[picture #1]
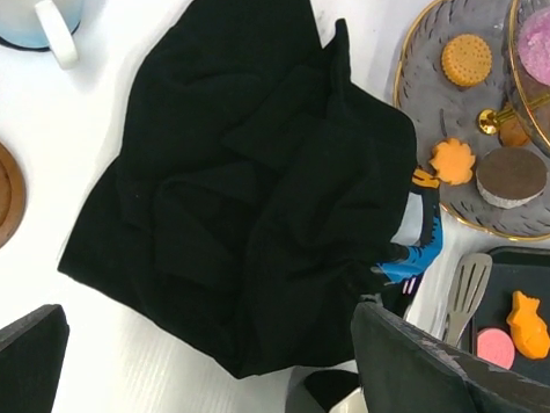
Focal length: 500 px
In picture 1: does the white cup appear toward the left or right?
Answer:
Left.
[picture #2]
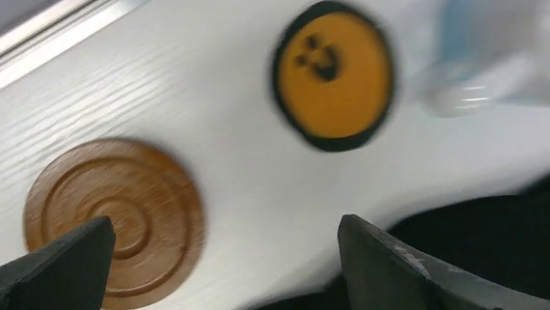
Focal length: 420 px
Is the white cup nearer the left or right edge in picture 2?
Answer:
Right.
